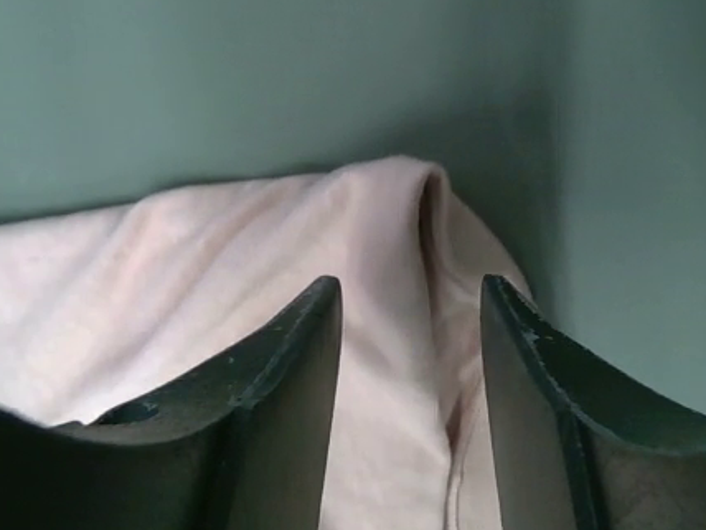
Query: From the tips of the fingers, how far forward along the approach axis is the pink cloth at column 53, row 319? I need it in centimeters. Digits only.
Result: 3.0
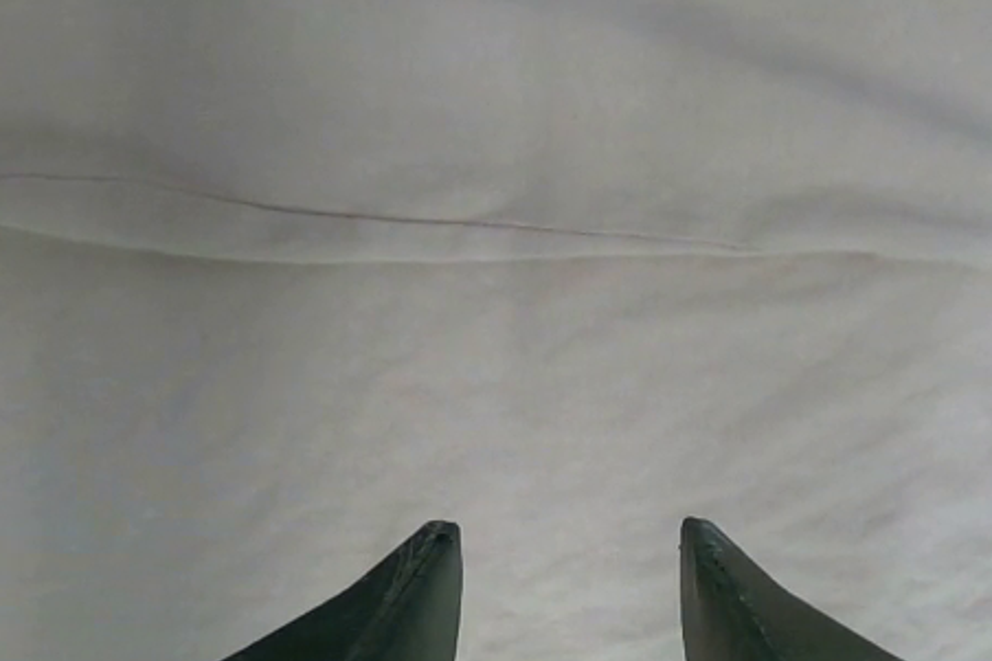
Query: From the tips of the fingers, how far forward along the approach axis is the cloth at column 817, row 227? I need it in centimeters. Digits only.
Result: 14.3
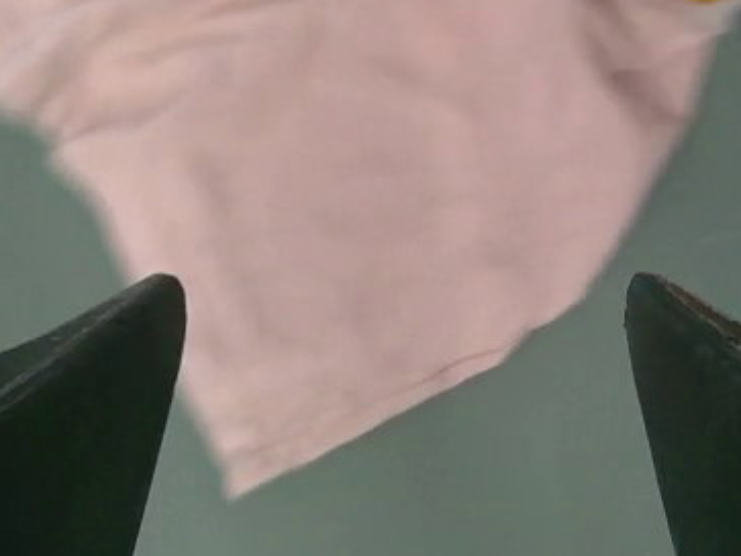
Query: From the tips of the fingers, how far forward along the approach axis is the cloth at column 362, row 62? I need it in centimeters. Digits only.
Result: 21.3
